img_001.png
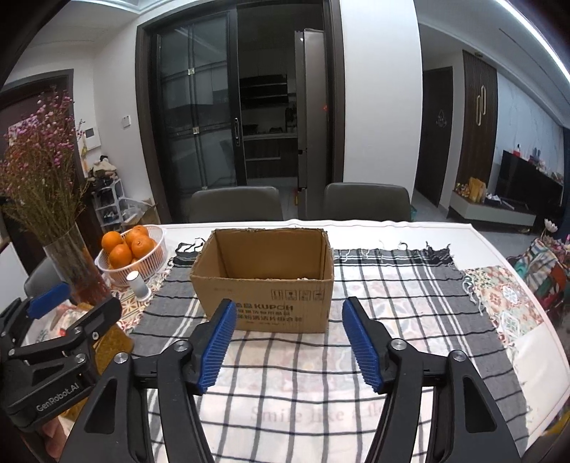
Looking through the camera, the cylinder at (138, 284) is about 45.2 cm away.
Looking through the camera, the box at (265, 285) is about 32.6 cm away.
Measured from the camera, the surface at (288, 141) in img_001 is 317.2 cm away.
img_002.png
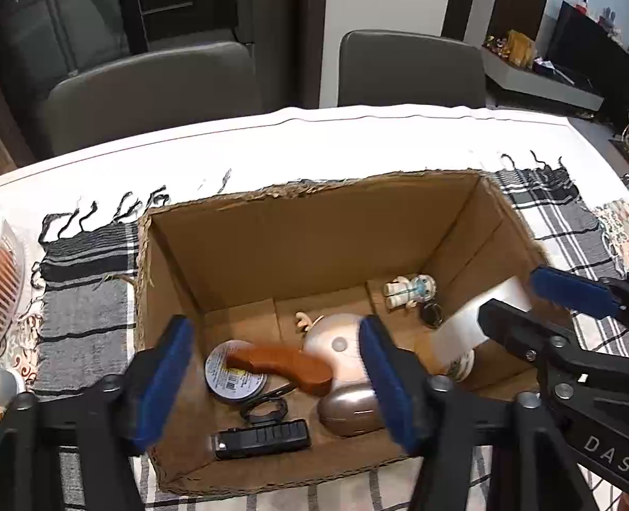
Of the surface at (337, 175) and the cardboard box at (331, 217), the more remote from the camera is the surface at (337, 175).
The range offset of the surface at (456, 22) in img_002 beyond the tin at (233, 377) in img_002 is 196.9 cm.
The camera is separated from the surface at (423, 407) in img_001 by 24.1 cm.
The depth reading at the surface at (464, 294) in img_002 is 26.1 cm.
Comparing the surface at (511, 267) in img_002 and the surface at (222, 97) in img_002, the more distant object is the surface at (222, 97) in img_002.
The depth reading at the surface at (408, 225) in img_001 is 74.5 cm.
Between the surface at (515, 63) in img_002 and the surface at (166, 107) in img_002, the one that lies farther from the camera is the surface at (515, 63) in img_002.
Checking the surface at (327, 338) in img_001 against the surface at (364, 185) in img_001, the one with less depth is the surface at (327, 338) in img_001.
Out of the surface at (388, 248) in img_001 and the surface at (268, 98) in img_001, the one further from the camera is the surface at (268, 98) in img_001.
